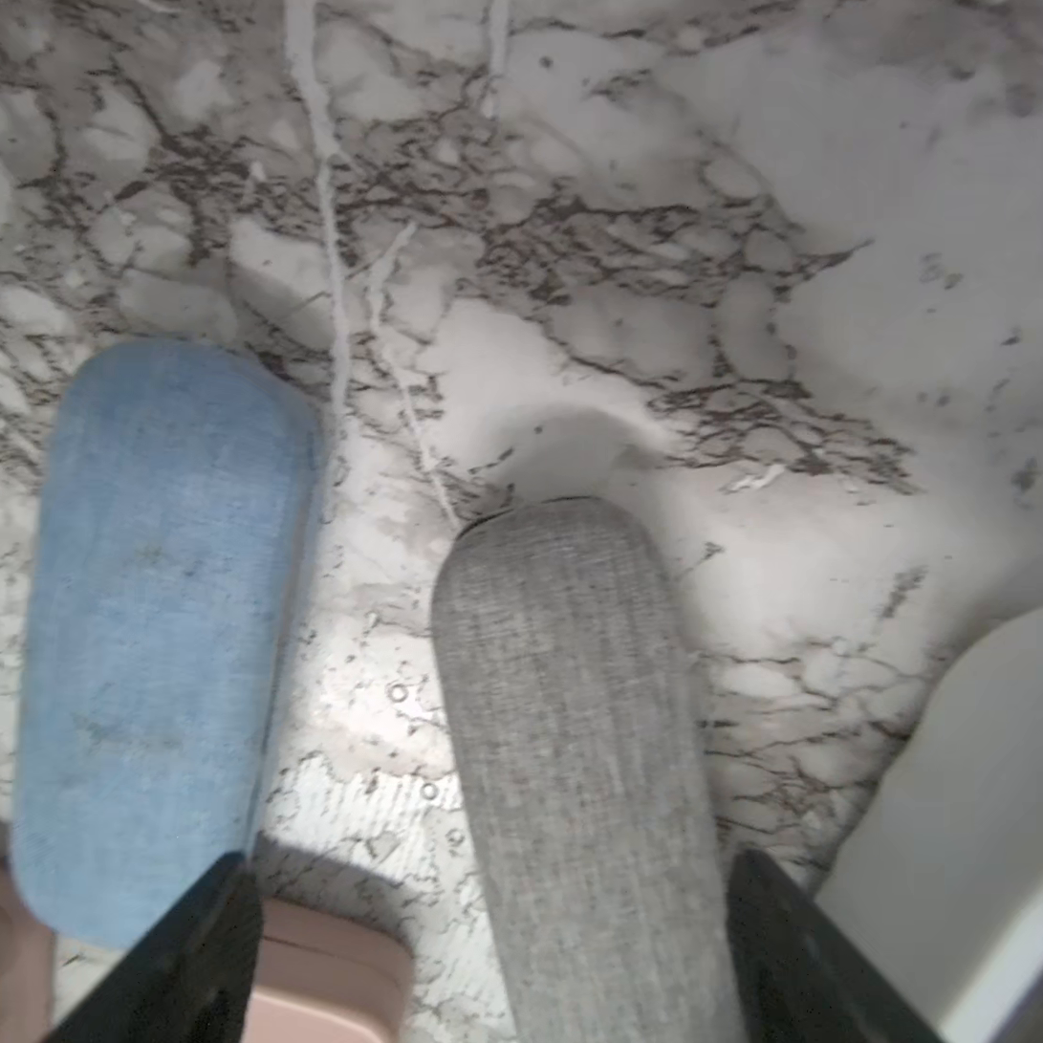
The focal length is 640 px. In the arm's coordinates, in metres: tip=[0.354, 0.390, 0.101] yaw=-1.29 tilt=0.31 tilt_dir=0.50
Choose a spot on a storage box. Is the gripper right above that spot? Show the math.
Storage box: at (1038, 732)
Going straight down, the gripper lands at: (518, 723)
Error right in the image ≈ 0.106 m
Error up in the image ≈ 0.009 m
Image right, in the arm's axes = (cos(yaw), sin(yaw)) = (cos(-1.29), sin(-1.29)) = (0.277, -0.961)
Image up, in the arm's axes = (-sin(yaw), cos(yaw)) = (0.961, 0.277)
Move = error right × image right + error up × image up = 0.106 × (0.277, -0.961) + 0.009 × (0.961, 0.277) = (0.038, -0.099) m
New position = tip + move = (0.354, 0.390) + (0.038, -0.099) = (0.392, 0.291) m
Distance to move = √(0.038² + (-0.099)²) = 0.106 m
Lined up (within 0.02 m)? 0.106 ≥ 0.02, so no
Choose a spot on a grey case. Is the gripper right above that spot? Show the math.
Grey case: at (576, 751)
Going straight down, the gripper lands at: (518, 723)
Error right in the image ≈ 0.014 m
Error up in the image ≈ -0.005 m
Image right, in the arm's axes = (cos(yaw), sin(yaw)) = (cos(-1.29), sin(-1.29)) = (0.277, -0.961)
Image up, in the arm's axes = (-sin(yaw), cos(yaw)) = (0.961, 0.277)
Move = error right × image right + error up × image up = 0.014 × (0.277, -0.961) + (-0.005) × (0.961, 0.277) = (-0.001, -0.015) m
New position = tip + move = (0.354, 0.390) + (-0.001, -0.015) = (0.353, 0.375) m
Distance to move = √((-0.001)² + (-0.015)²) = 0.015 m
Lined up (within 0.02 m)? 0.015 < 0.02, so yes
